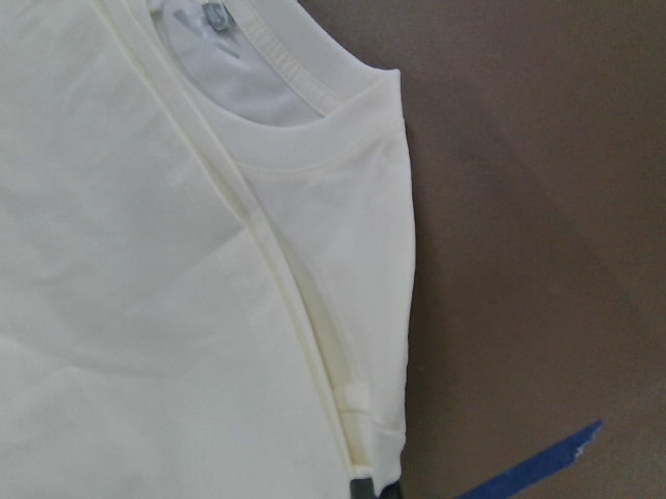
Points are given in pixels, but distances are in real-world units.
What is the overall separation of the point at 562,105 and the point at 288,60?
12.4 centimetres

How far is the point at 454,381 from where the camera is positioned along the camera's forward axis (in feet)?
0.69

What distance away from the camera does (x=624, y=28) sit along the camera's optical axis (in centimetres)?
20.2

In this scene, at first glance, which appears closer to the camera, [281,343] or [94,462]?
[281,343]

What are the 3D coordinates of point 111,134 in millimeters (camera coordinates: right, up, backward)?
(-112, 57, -242)

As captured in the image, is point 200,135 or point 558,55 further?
point 200,135

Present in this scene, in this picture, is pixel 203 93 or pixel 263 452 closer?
pixel 263 452

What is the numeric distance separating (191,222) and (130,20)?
0.361 feet

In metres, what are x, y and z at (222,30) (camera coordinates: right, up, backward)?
(-0.055, 0.106, -0.235)

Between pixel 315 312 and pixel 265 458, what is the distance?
0.220 feet

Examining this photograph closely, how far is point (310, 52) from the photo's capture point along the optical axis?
8.91 inches

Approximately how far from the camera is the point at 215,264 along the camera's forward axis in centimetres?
22.7

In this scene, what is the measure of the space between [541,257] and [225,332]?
0.475 feet

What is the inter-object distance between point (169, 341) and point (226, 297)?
0.04 metres

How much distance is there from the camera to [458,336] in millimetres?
210

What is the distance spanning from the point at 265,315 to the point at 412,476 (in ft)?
0.32

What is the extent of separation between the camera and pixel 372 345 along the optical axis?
19.5 centimetres

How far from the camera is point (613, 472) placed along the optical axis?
0.20m

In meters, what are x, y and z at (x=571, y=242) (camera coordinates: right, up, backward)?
(0.100, 0.002, -0.203)

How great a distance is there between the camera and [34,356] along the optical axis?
24.8cm

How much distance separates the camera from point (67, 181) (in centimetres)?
24.7
